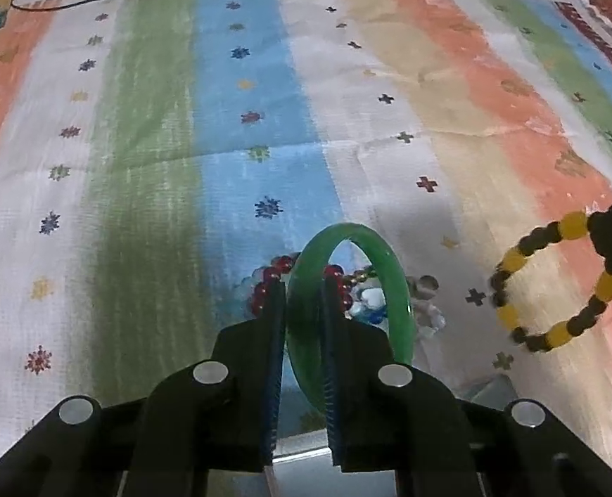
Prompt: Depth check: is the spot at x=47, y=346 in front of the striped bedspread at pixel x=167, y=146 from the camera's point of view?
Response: yes

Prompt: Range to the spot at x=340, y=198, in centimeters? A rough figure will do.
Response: I'd say 36 cm.

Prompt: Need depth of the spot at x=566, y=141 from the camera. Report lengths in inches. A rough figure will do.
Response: Roughly 17 in from the viewpoint.

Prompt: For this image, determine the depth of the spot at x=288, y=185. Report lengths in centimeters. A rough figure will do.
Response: I'd say 37 cm.

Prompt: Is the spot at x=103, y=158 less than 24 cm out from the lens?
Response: no

